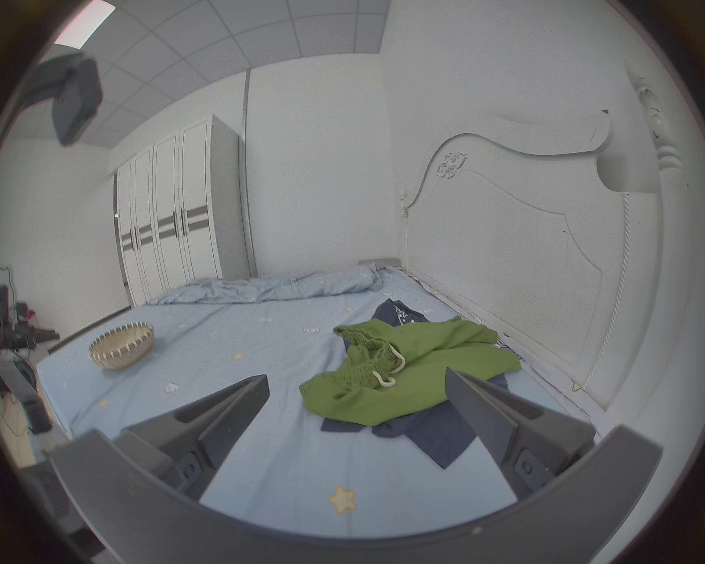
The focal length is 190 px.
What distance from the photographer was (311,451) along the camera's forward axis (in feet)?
0.729

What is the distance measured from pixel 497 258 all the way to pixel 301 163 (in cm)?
193.0

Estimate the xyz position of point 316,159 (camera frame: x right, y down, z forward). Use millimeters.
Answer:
(-353, -1239, 1701)

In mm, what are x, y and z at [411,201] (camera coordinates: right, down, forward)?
(378, -508, 1110)

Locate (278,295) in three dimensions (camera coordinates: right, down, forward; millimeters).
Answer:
(-369, 64, 921)

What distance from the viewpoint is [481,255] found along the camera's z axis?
1.755ft

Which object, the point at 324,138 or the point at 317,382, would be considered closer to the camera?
the point at 317,382

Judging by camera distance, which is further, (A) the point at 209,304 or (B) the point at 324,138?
(B) the point at 324,138

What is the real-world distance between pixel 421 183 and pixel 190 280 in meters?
1.933

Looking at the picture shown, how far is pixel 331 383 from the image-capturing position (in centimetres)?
29.1

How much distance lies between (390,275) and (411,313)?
619 mm

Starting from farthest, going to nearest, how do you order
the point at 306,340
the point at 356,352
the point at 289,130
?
the point at 289,130 > the point at 306,340 > the point at 356,352

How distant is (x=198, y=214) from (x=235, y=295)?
40.10 inches

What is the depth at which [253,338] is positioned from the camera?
0.561 meters

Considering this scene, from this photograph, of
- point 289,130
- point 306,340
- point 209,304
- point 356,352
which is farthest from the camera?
point 289,130

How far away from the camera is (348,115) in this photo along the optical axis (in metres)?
1.575

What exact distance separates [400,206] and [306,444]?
1.420 m

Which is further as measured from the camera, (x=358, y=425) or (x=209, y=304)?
(x=209, y=304)

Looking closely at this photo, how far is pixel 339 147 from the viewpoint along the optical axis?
1.671 meters

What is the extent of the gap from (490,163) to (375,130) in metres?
1.725

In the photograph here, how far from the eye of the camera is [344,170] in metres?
1.735

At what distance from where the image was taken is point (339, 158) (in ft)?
5.585

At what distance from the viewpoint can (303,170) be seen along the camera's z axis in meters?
1.726
